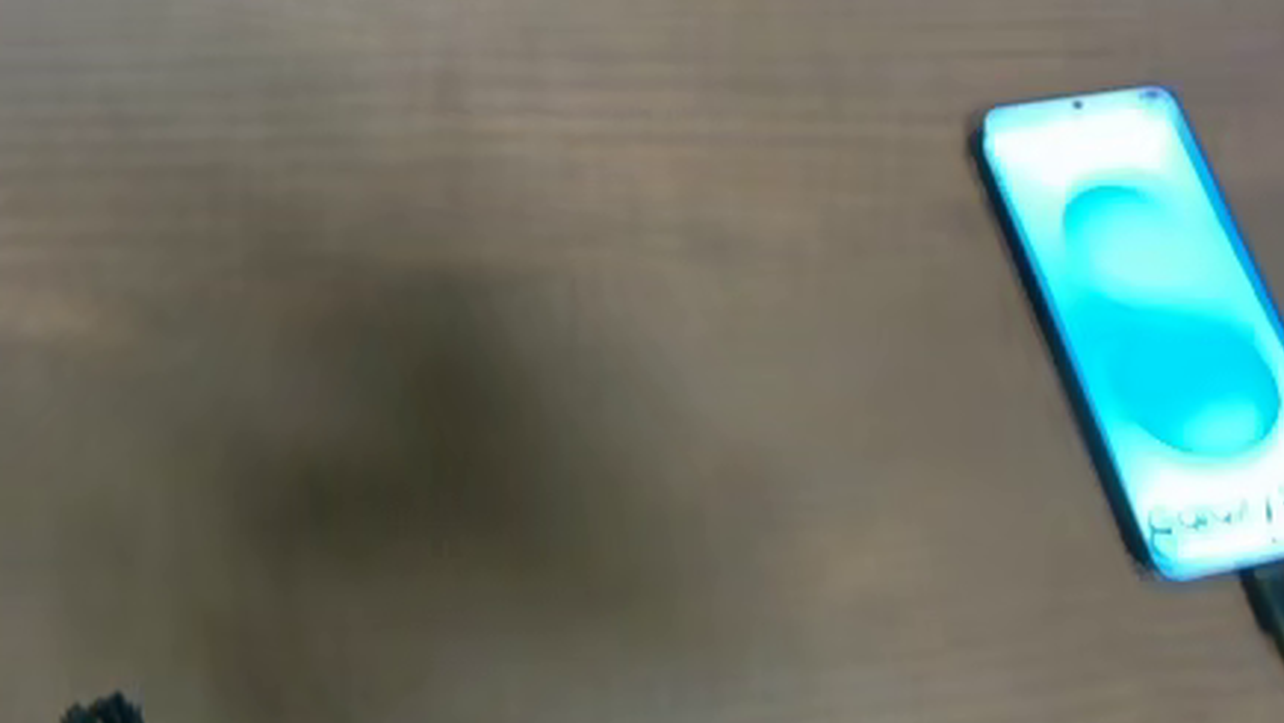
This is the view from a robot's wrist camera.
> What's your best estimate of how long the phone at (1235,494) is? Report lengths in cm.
16.2 centimeters
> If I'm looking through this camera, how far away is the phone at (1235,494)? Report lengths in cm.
28.3 centimeters
